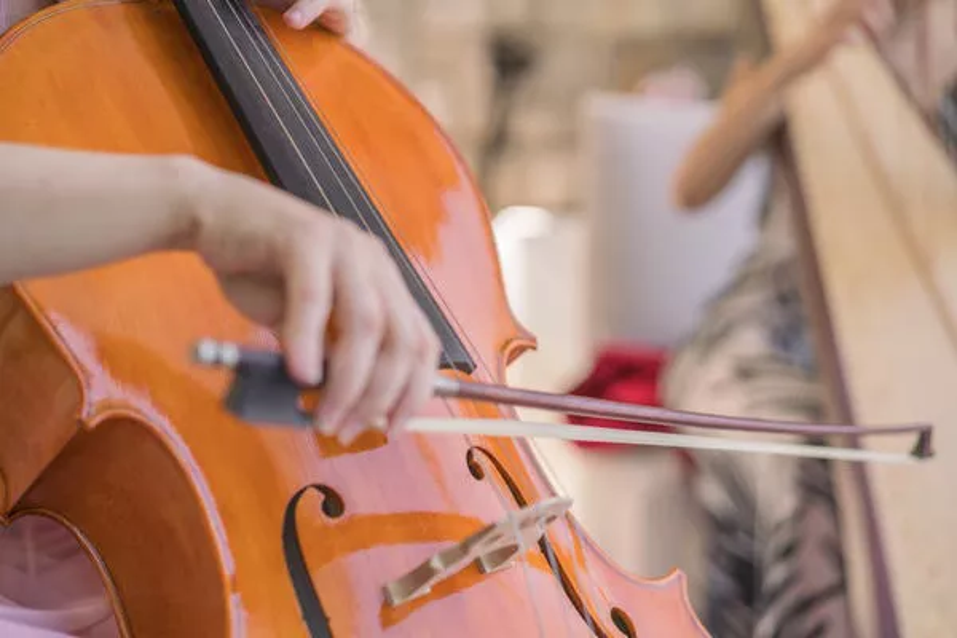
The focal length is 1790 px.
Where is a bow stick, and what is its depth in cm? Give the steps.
Location: (283, 404)
Endpoints: (193, 359), (927, 455)
Span in pixels = sqrt((927 - 193)^2 + (455 - 359)^2) = 740 px
Real span ≈ 40.0 cm
Distance from the camera = focal length * real span / span in pixels = 1790 * 40.0 / 740 = 96.8 cm
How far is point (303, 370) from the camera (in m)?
0.96
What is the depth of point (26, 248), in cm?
103.2
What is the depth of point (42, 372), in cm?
119.9
